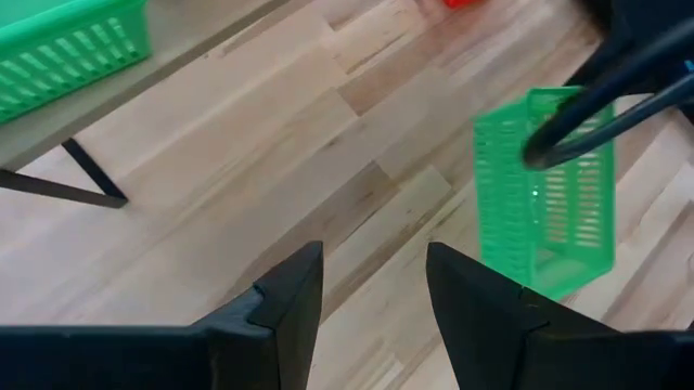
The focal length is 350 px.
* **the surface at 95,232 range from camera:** 30.9 cm
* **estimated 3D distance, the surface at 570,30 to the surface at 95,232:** 60.3 cm
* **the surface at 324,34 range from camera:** 38.6 cm
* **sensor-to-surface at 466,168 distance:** 39.9 cm
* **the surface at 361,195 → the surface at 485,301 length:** 29.8 cm
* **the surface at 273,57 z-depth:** 36.8 cm
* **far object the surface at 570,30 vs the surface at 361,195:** The surface at 570,30
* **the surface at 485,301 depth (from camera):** 7.1 cm
